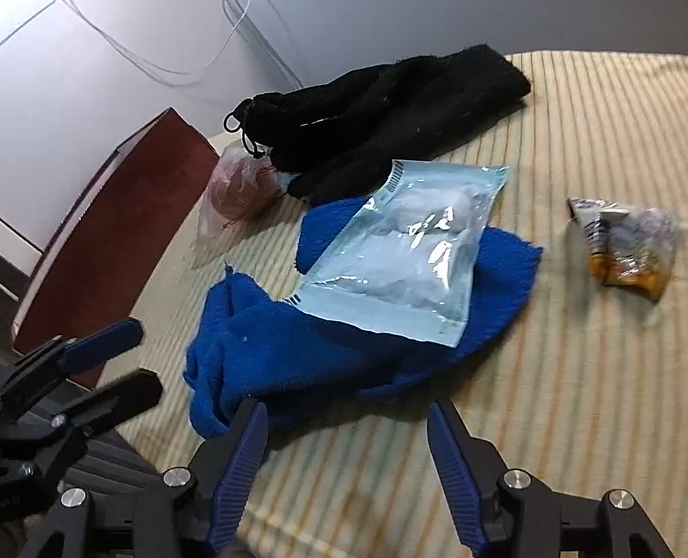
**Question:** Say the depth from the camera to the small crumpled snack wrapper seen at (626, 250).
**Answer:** 121 millimeters

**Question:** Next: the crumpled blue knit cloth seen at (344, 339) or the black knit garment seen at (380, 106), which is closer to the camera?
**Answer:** the crumpled blue knit cloth

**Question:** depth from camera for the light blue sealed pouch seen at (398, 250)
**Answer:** 155 millimeters

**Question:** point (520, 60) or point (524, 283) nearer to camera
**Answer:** point (524, 283)

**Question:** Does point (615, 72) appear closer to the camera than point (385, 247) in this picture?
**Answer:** no

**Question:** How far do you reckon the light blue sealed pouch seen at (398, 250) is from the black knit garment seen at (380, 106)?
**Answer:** 148 millimeters

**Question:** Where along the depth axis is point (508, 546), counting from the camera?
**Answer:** 54 millimeters

